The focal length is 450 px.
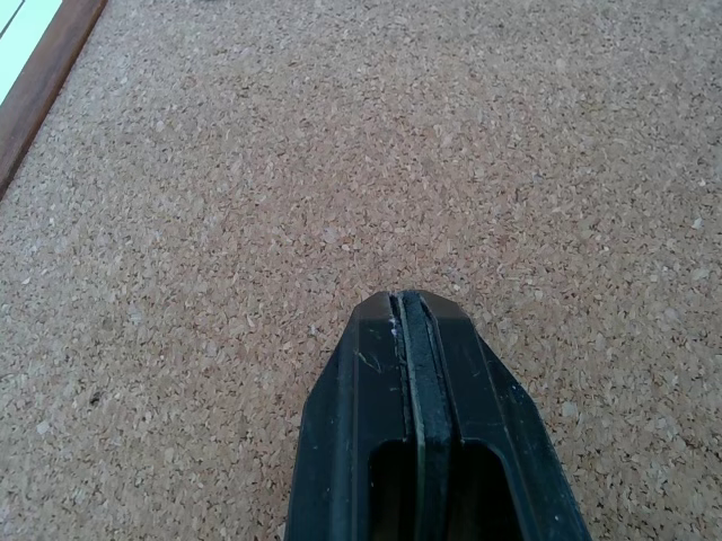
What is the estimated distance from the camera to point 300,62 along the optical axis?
0.485 feet

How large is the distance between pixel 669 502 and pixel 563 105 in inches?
3.99

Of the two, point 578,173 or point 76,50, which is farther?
point 76,50

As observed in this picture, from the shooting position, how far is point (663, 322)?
9.8 centimetres

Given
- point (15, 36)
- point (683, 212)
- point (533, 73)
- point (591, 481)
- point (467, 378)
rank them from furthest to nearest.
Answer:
point (15, 36) > point (533, 73) > point (683, 212) > point (591, 481) > point (467, 378)

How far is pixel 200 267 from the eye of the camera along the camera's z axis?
0.393 ft

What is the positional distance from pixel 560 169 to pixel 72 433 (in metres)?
0.14

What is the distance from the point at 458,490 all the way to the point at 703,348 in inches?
2.80

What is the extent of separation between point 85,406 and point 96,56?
134 mm

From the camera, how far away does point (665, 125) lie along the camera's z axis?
11.8cm

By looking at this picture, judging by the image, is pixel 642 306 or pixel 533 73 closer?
pixel 642 306

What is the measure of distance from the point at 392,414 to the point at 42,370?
3.97 inches

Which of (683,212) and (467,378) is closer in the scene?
(467,378)

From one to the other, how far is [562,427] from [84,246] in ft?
0.44

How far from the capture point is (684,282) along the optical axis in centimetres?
10.1

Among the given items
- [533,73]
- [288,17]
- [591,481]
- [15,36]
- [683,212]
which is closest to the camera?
[591,481]

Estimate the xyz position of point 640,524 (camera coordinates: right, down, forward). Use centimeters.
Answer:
(5.4, 4.8, 8.4)

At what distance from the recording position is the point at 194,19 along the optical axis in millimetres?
167

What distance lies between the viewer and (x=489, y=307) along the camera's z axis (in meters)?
0.10

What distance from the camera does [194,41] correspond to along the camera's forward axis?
0.529ft

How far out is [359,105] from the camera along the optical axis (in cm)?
13.6

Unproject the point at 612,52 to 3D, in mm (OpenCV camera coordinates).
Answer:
(76, -67, 131)

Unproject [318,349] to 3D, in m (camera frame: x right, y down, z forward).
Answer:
(-0.010, 0.018, 0.106)
